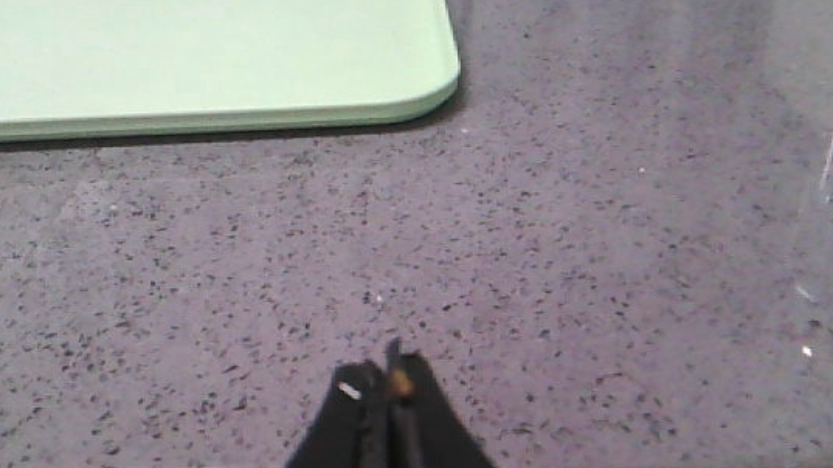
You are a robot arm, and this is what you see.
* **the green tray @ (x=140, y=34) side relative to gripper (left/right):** left
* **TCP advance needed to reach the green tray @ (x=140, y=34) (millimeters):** 317
